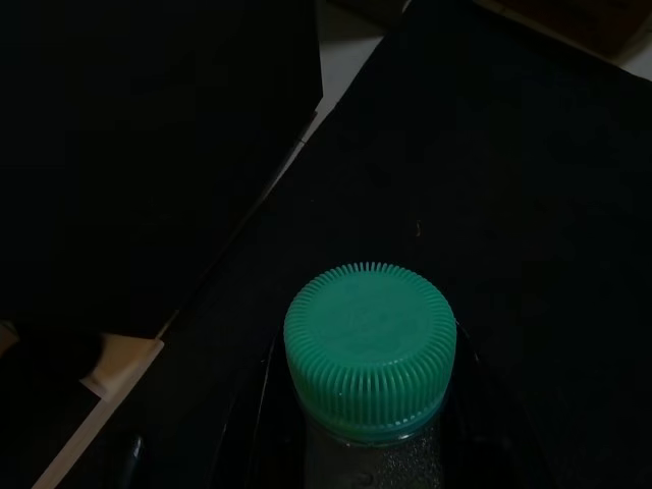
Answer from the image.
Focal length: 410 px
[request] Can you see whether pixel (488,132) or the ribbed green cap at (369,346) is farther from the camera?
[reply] pixel (488,132)
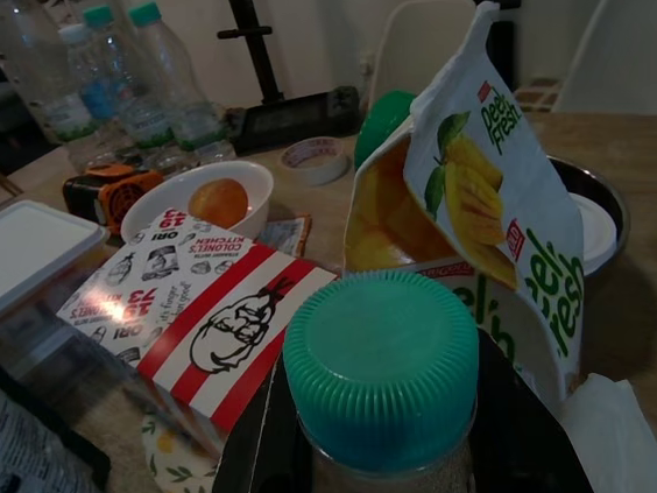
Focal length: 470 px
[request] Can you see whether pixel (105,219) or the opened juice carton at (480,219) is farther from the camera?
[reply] pixel (105,219)
